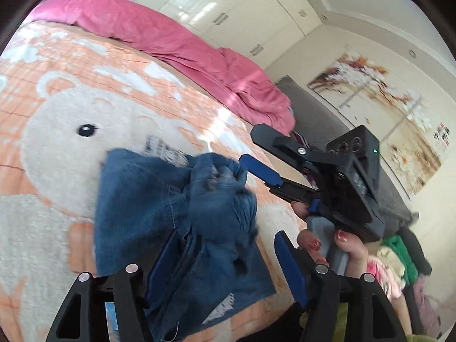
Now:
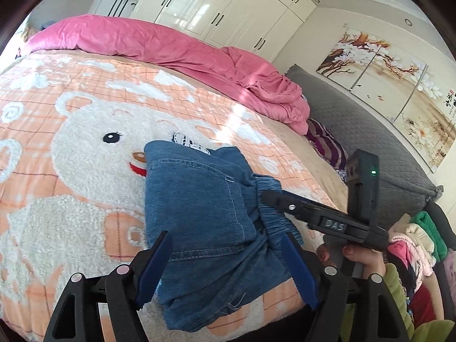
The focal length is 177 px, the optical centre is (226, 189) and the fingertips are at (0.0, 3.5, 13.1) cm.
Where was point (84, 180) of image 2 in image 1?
[51, 179]
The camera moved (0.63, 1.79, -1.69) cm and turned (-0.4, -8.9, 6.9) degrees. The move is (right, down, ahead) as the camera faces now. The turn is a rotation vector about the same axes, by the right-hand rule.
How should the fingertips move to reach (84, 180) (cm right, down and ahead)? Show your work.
Same point in image 1: (51, 179)
Lens distortion: too large to triangulate
Estimated depth ~ 14.3 cm
Right of the camera ~ -15.1 cm
Down from the camera ~ -1.0 cm
From the fingertips = (right, down, depth) - fingertips = (-15.1, -1.0, 14.3) - (0.0, 3.5, 13.1) = (-15.1, -4.5, 1.2) cm
Between the fingers? no
